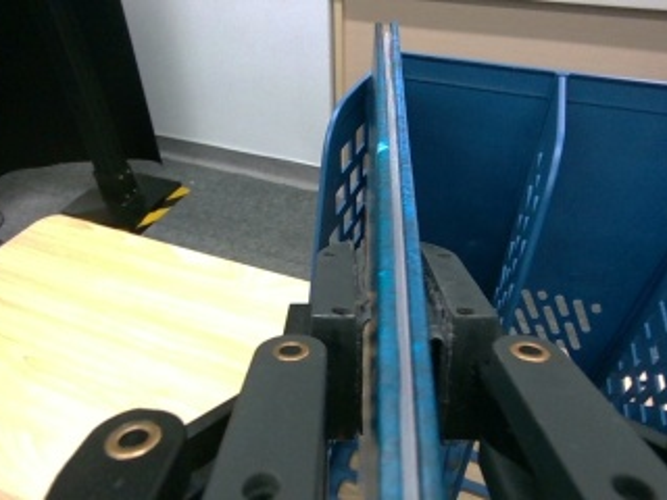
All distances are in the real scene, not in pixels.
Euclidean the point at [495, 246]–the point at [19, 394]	409 mm
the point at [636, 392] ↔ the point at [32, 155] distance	1803 mm
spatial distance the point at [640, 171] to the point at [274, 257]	1222 mm
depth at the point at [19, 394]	392 mm
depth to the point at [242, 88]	1568 mm
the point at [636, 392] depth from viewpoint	239 mm
